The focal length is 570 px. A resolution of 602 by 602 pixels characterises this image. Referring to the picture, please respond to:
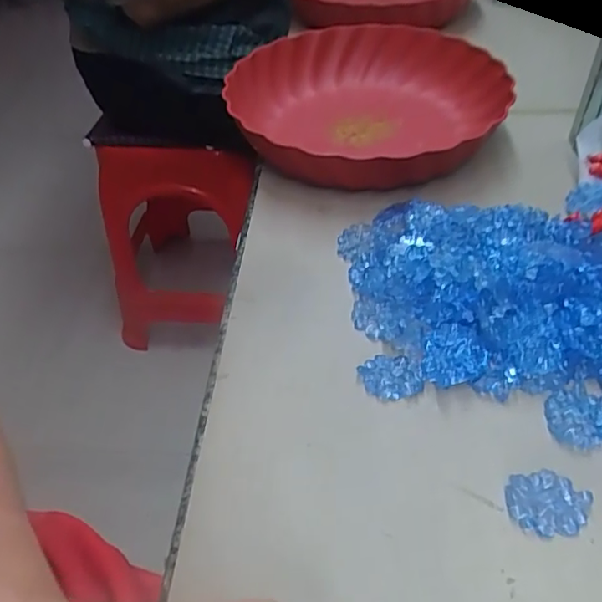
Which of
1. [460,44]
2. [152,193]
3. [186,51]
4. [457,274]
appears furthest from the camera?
[152,193]

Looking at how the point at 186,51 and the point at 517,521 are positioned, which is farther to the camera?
the point at 186,51

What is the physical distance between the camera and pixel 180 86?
0.880 meters

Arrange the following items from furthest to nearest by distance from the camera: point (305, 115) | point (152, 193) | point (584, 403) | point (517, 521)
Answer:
point (152, 193) > point (305, 115) > point (584, 403) > point (517, 521)

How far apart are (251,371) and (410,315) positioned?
102mm

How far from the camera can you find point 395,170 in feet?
1.360

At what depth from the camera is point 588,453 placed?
289 mm

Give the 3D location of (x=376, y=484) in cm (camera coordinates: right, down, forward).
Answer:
(3.8, 9.3, 28.6)

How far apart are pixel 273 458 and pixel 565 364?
168mm

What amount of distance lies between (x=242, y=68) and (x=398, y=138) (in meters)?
0.146

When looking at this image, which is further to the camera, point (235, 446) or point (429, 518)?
point (235, 446)

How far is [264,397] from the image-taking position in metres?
0.328

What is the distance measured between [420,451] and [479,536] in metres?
0.049

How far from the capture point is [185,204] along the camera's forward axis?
4.553 ft

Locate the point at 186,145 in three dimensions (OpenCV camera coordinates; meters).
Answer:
(-0.199, -0.268, 0.980)

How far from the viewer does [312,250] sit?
1.357ft

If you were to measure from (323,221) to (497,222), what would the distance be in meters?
0.127

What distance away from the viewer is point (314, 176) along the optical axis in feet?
1.458

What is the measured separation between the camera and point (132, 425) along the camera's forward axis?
138.0 cm

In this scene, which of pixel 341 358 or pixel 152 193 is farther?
pixel 152 193

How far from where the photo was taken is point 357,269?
383mm

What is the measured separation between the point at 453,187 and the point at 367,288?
0.149 metres

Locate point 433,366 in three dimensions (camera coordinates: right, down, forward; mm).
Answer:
(74, 37, 318)
